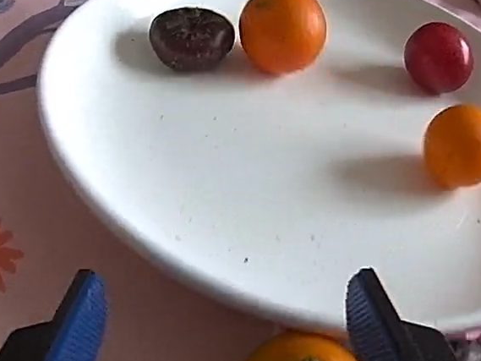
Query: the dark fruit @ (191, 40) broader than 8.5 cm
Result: No
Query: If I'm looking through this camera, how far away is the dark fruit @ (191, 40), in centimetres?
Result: About 25 cm
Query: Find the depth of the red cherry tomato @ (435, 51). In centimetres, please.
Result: About 26 cm
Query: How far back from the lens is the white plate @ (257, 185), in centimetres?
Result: About 21 cm
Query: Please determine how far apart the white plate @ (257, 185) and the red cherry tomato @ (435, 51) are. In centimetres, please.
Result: About 13 cm
